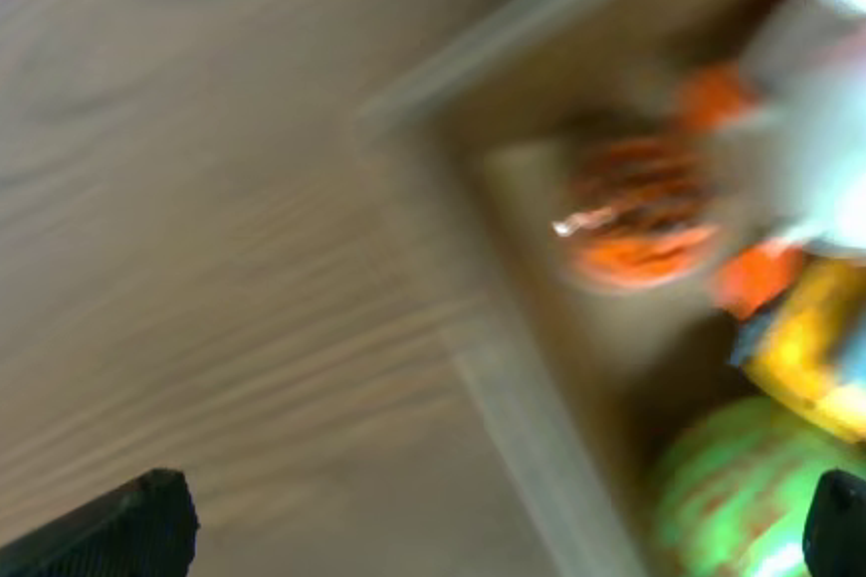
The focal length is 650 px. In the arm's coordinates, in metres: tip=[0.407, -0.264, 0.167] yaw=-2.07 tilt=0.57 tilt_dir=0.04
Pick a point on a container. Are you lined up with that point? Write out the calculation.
Container: at (596, 369)
Going straight down, the gripper lands at: (622, 373)
Error right in the image ≈ -0.011 m
Error up in the image ≈ 0.001 m
Image right, in the arm's axes = (cos(yaw), sin(yaw)) = (cos(-2.07), sin(-2.07)) = (-0.479, -0.878)
Image up, in the arm's axes = (-sin(yaw), cos(yaw)) = (0.878, -0.479)
Move = error right × image right + error up × image up = -0.011 × (-0.479, -0.878) + 0.001 × (0.878, -0.479) = (0.006, 0.009) m
Goal = tip + move = (0.407, -0.264) + (0.006, 0.009) = (0.413, -0.255) m
Length of the move = √(0.006² + 0.009²) = 0.011 m
Lined up (within 0.02 m)? 0.011 < 0.02, so yes
